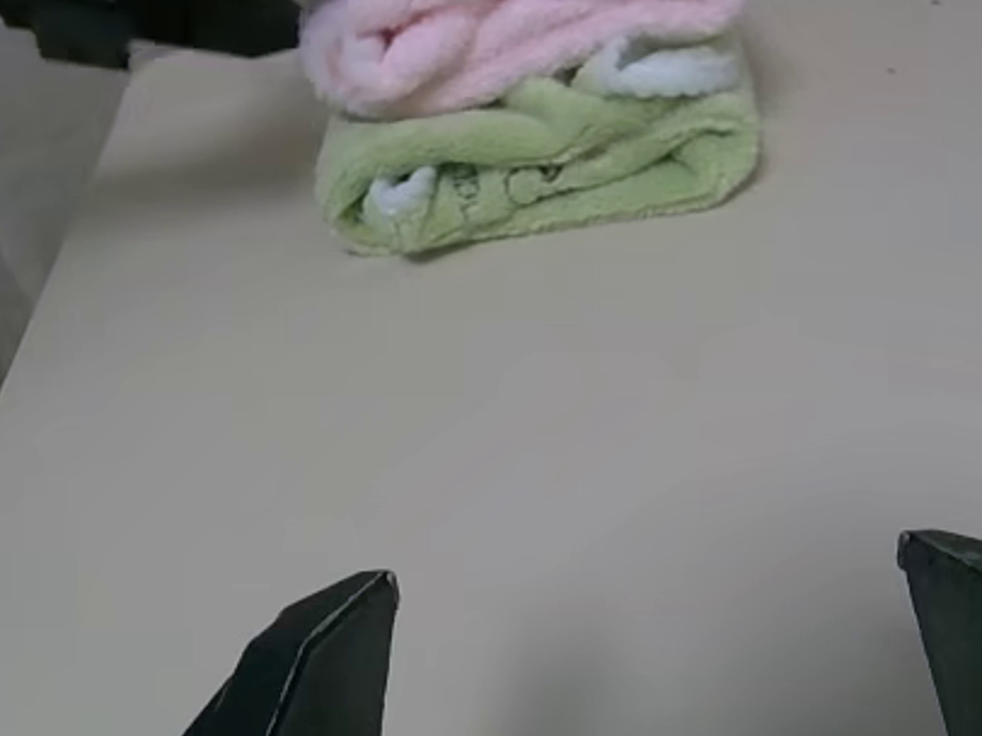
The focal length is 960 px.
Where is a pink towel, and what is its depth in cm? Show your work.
Position in the image: (458, 15)
Endpoints: (305, 25), (729, 25)
Size in the image = 729 - 305 = 424 px
Physical size ≈ 13.9 cm
Distance = focal length × physical size / size in the image = 960 × 13.9 / 424 = 31.5 cm
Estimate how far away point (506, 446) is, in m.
0.242
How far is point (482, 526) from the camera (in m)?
0.222
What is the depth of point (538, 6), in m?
0.309
